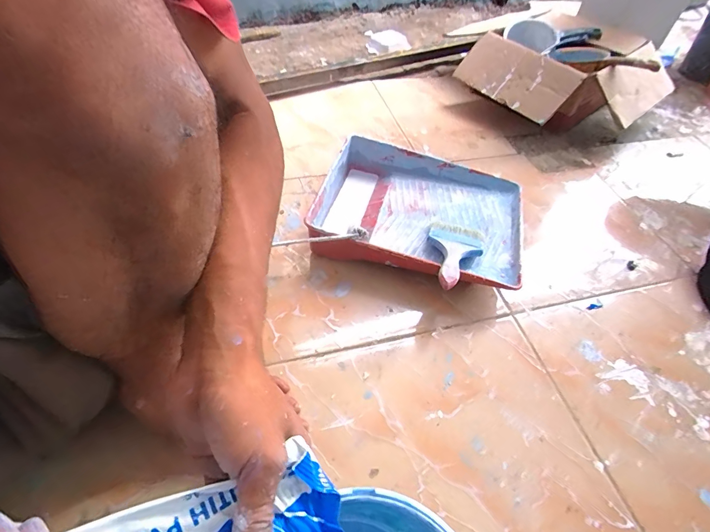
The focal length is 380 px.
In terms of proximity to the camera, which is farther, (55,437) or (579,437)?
(579,437)

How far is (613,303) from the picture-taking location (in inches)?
25.54

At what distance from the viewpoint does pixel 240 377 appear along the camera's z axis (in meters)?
0.236

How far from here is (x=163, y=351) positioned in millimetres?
328

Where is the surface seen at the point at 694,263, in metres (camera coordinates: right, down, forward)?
(0.646, -0.004, 0.713)

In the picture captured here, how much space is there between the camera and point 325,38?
1325 mm

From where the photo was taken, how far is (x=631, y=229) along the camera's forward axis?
0.773 meters

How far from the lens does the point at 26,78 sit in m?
0.128

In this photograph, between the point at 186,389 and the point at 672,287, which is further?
the point at 672,287

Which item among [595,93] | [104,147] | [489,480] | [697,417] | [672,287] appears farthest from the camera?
[595,93]

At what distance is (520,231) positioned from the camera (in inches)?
26.50

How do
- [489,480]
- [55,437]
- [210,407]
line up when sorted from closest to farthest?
[210,407], [55,437], [489,480]

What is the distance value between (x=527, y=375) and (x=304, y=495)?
0.420m

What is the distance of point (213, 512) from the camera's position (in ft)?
0.755

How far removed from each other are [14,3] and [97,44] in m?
0.023

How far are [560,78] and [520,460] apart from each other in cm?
84.8

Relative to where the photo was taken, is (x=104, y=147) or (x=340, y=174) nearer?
(x=104, y=147)

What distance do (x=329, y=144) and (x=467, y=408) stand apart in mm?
663

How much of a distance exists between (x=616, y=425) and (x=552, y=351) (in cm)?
12.1

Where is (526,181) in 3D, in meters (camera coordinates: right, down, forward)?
(0.393, -0.193, 0.862)

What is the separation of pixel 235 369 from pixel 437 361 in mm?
381

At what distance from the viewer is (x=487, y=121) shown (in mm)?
1004

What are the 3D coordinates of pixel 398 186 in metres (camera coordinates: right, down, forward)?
(0.090, -0.164, 0.772)
